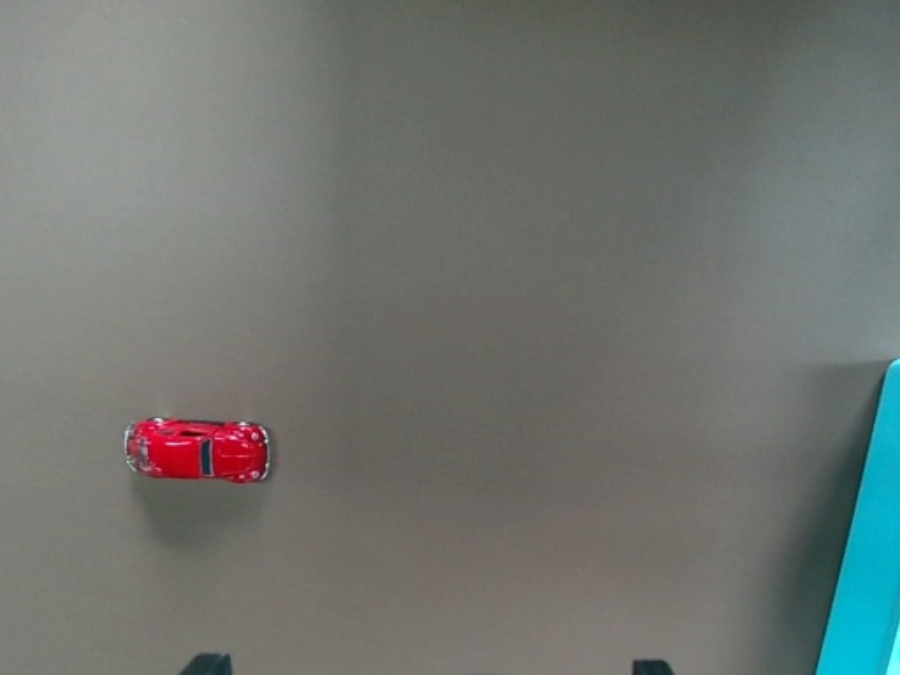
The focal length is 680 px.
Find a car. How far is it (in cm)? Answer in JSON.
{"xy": [187, 449], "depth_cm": 47.4}
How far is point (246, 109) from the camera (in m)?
0.454
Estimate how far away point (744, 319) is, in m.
0.477
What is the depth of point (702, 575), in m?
0.515
